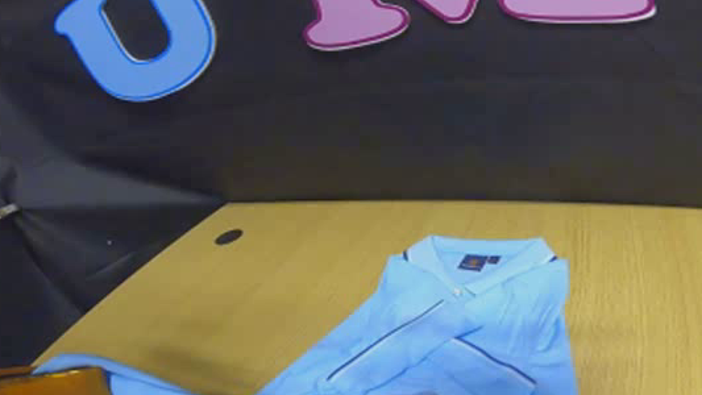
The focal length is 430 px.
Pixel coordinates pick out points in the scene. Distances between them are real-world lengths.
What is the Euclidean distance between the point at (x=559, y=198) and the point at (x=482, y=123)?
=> 17.0 cm
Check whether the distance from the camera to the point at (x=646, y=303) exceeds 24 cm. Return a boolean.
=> True
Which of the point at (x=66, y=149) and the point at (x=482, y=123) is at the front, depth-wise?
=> The point at (x=482, y=123)
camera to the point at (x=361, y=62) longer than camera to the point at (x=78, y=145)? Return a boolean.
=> False
